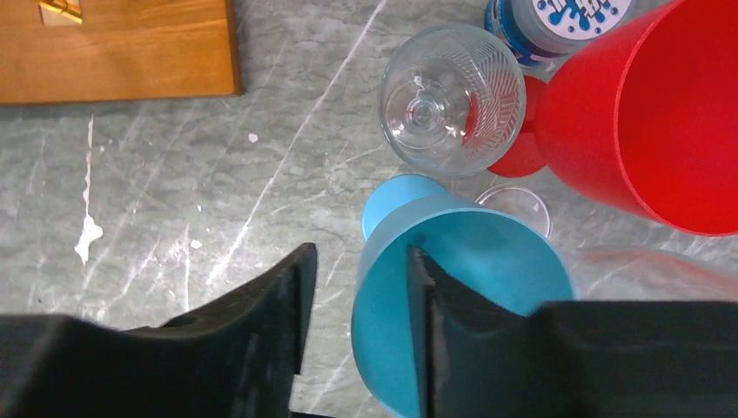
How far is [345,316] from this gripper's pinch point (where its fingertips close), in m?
0.17

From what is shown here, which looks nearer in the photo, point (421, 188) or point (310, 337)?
point (421, 188)

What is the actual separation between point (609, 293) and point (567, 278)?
227 mm

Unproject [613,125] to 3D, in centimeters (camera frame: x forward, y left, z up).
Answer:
(11.9, -7.6, 2.6)

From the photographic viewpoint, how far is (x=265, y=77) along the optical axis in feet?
0.88

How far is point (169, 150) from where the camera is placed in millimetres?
276

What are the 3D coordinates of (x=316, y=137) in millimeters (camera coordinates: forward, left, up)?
(278, 44, 52)

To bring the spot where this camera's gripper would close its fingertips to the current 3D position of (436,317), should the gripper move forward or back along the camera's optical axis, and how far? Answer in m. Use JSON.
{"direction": "back", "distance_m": 0.064}

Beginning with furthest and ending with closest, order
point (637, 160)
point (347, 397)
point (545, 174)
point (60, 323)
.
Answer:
point (347, 397), point (545, 174), point (637, 160), point (60, 323)

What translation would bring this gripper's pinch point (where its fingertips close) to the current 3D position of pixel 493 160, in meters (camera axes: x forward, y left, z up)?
(0.025, -0.060, 0.040)

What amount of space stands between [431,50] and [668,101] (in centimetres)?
11.2

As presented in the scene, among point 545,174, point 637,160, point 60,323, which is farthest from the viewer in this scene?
point 545,174

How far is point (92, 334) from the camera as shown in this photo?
0.125 feet

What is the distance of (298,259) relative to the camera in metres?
0.12

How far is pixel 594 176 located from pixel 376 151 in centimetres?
16.6

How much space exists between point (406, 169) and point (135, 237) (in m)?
0.21

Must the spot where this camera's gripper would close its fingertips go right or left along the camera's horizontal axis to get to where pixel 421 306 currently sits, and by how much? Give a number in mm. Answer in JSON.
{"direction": "right", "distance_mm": 19}

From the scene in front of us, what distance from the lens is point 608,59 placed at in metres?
0.13

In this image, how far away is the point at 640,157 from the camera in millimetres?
179

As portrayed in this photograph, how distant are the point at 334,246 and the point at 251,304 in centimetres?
20.8

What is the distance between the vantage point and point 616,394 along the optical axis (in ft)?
0.10

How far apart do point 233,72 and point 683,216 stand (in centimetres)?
25.6

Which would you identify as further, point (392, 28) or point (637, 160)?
point (392, 28)

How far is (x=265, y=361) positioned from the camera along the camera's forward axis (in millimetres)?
85

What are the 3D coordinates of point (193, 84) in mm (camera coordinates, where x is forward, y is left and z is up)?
(249, 121, 82)

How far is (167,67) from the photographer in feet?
0.81

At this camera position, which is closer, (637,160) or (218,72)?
(637,160)
